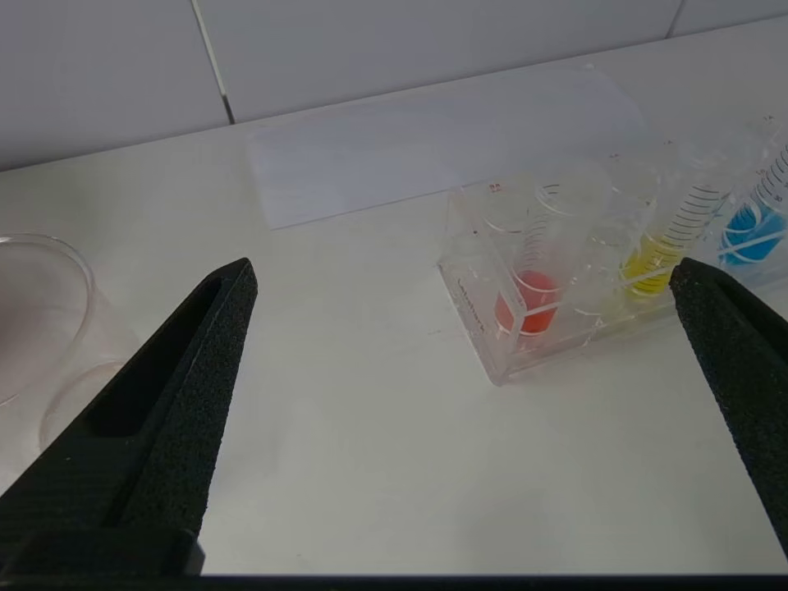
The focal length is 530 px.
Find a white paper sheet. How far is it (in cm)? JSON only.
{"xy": [356, 157], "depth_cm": 38.2}
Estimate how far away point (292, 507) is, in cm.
25.9
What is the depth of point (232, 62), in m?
0.368
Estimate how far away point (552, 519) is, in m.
0.261
